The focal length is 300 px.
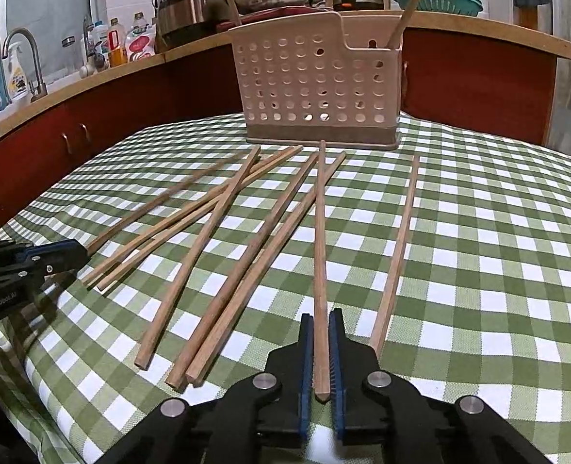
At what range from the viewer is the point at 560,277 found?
119 millimetres

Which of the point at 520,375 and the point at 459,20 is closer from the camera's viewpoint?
the point at 520,375

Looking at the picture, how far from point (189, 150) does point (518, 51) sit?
25.26 inches

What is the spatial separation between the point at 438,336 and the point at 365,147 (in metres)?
0.226

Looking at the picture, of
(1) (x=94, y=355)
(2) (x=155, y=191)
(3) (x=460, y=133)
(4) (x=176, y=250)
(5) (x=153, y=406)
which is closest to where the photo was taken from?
(5) (x=153, y=406)

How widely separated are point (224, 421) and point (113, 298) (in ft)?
0.480

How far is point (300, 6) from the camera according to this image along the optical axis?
74.4cm

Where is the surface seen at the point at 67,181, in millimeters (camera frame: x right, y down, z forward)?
(-398, -97, 427)

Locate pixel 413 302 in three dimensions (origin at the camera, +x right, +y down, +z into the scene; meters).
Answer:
(0.062, 0.034, 0.132)

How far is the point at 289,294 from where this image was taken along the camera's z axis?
0.488 feet

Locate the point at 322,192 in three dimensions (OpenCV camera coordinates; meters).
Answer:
(0.027, -0.029, 0.222)

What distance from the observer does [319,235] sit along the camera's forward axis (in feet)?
0.585

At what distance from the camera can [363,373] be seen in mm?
75

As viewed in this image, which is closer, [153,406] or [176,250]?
[153,406]

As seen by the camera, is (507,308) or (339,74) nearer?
(507,308)

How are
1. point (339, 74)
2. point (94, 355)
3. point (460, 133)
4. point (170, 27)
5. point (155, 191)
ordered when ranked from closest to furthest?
1. point (94, 355)
2. point (339, 74)
3. point (155, 191)
4. point (460, 133)
5. point (170, 27)

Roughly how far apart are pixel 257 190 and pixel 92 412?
0.202m

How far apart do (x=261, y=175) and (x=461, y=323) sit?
8.20 inches

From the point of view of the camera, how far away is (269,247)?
0.578ft

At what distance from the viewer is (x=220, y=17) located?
0.897 metres

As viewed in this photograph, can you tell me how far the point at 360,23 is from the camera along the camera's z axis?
26.4 cm

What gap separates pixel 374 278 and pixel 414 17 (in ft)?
1.937

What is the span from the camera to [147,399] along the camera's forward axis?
108 mm
